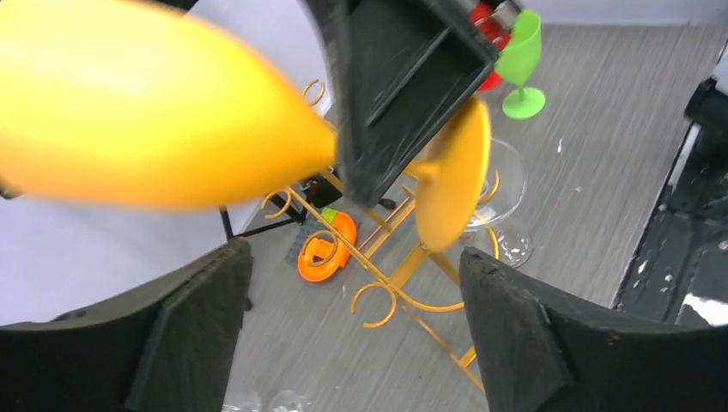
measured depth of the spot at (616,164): 56.2 centimetres
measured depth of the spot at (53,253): 63.1 centimetres
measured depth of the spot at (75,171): 11.8 centimetres
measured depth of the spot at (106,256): 69.3 centimetres
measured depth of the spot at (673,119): 55.6 centimetres
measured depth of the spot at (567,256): 53.3 centimetres
